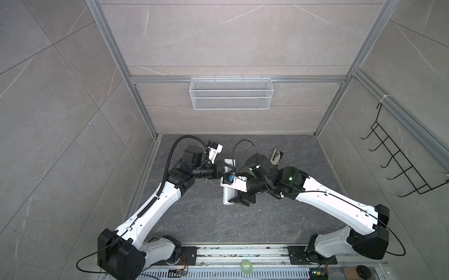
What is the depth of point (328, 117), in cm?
112.2
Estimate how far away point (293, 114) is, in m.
1.142
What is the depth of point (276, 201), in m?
0.918
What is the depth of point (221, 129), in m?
1.237
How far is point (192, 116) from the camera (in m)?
1.145
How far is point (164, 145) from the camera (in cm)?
116.7
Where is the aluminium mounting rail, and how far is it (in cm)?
(222, 257), 76.0 cm
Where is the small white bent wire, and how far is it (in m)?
(206, 181), 0.988 m
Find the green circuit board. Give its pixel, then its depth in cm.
(314, 274), 72.3 cm
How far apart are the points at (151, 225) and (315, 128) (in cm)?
120.4
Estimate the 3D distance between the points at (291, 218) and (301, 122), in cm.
66.7
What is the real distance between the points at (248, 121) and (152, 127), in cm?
66.9
